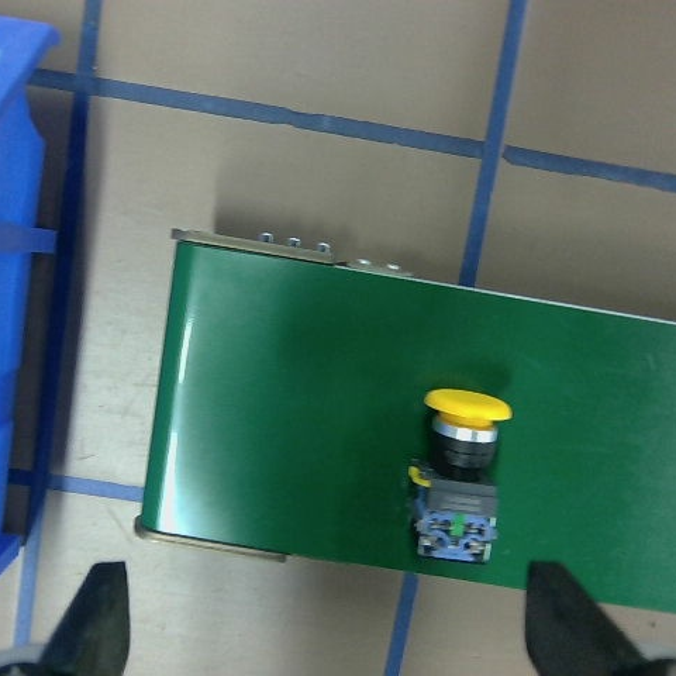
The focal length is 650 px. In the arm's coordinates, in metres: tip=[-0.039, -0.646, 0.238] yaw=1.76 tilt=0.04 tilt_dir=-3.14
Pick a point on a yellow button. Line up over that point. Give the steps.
Yellow button: at (462, 407)
Spot straight below the gripper: (307, 429)
Offset right in the picture ≈ 0.074 m
Offset up in the picture ≈ 0.013 m
Picture right, in the arm's axes = (cos(yaw), sin(yaw)) = (cos(1.76), sin(1.76)) = (-0.188, 0.982)
Picture up, in the arm's axes = (-sin(yaw), cos(yaw)) = (-0.982, -0.188)
Move = offset right * picture right + offset up * picture up = 0.074 * (-0.188, 0.982) + 0.013 * (-0.982, -0.188) = (-0.027, 0.070) m
Target = tip + move = (-0.039, -0.646) + (-0.027, 0.070) = (-0.066, -0.576) m
Length of the move = sqrt((-0.027)^2 + 0.070^2) = 0.075 m
Already lined up (within 0.02 m)? 0.075 >= 0.02, so no
